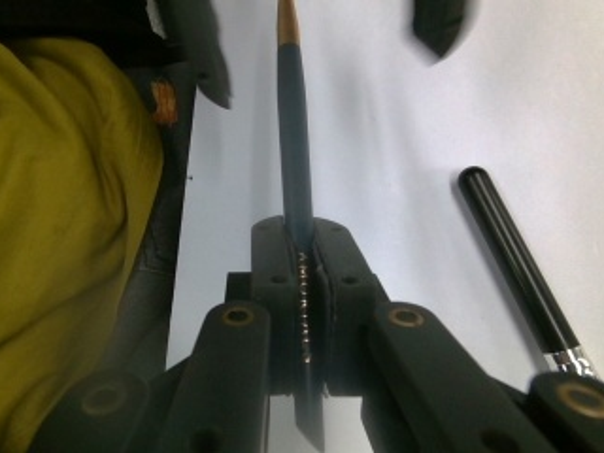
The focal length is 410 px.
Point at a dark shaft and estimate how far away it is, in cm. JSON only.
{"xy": [553, 335], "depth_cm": 14.5}
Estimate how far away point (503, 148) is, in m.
0.174
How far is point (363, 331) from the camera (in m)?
0.076
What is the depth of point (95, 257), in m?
0.262
